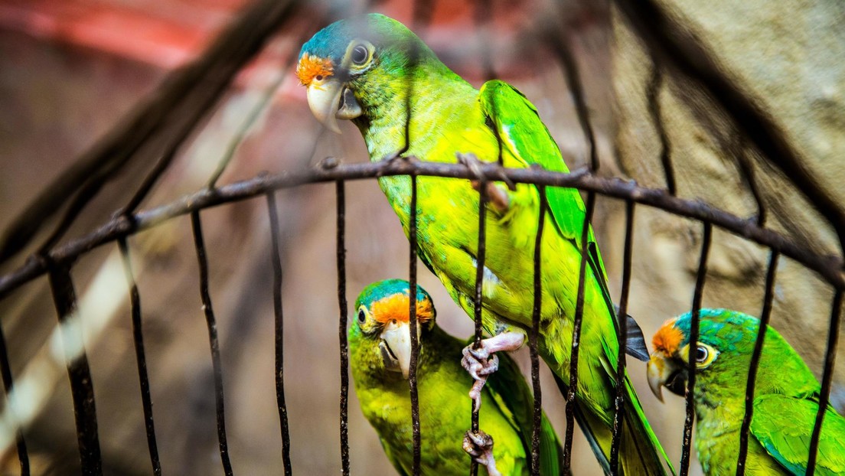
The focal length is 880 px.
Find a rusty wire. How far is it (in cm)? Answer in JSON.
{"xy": [576, 337], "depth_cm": 34.4}
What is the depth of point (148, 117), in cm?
32.5
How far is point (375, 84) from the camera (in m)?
0.465
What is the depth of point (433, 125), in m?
0.442
